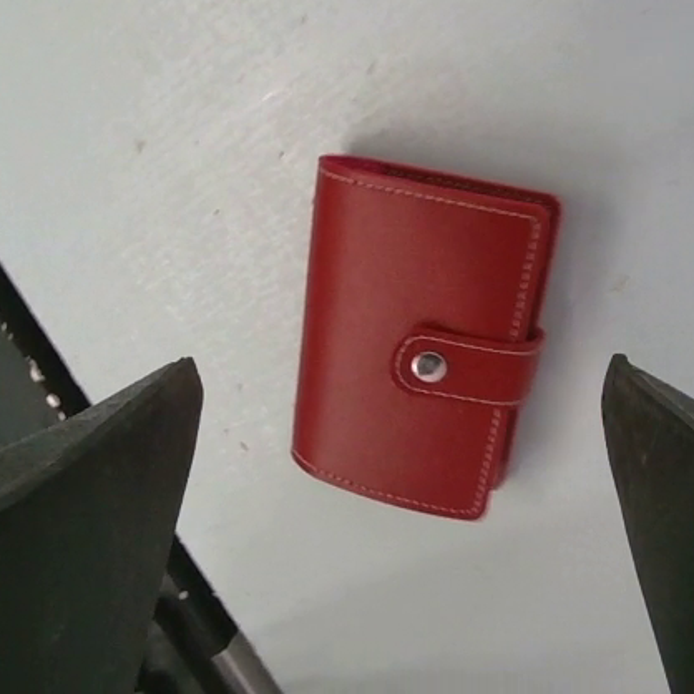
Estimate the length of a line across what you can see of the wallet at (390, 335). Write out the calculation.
Physical span ≈ 7.3 cm
Endpoints: (304, 324), (538, 355)
Span in the image = sqrt((538 - 304)^2 + (355 - 324)^2) = 236 px
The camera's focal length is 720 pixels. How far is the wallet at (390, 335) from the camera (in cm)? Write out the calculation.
Depth = focal length * physical span / span in the image = 720 * 7.3 / 236 = 22.3 cm
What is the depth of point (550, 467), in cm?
24.2
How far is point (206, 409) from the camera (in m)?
0.278
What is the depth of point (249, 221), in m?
0.248
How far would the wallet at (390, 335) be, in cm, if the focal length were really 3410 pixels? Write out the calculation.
Depth = focal length * physical span / span in the image = 3410 * 7.3 / 236 = 105.5 cm
